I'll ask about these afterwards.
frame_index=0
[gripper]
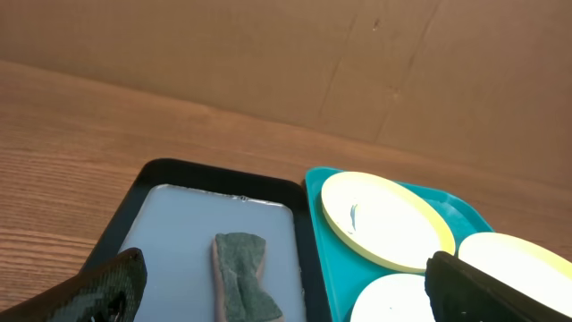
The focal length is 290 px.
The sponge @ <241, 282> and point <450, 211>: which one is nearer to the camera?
The sponge @ <241, 282>
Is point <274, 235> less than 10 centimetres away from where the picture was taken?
No
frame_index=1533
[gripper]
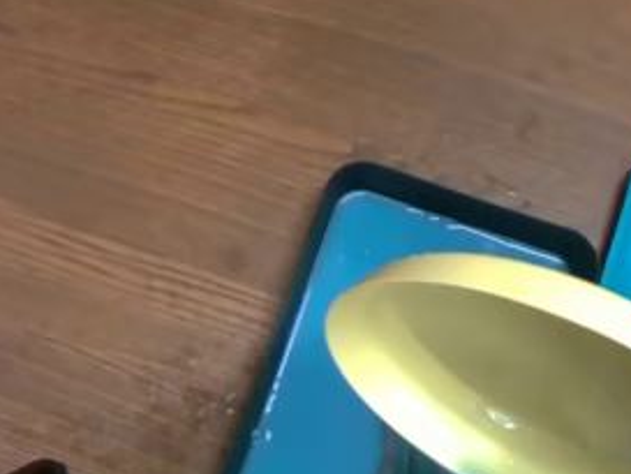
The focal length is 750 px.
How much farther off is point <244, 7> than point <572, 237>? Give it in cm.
8.3 centimetres
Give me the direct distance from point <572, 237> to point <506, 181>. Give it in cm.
6.7 centimetres
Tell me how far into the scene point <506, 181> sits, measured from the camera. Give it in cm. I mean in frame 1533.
53.3 centimetres
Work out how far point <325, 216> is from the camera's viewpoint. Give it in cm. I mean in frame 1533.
51.5 centimetres
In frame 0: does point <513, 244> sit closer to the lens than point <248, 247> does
No
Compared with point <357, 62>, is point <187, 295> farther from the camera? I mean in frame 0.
No
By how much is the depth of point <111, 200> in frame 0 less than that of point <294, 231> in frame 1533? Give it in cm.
20.6 centimetres
